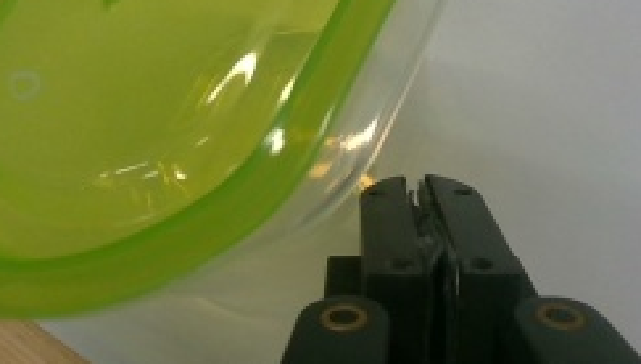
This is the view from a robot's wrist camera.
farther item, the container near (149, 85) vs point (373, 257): The container near (149, 85).
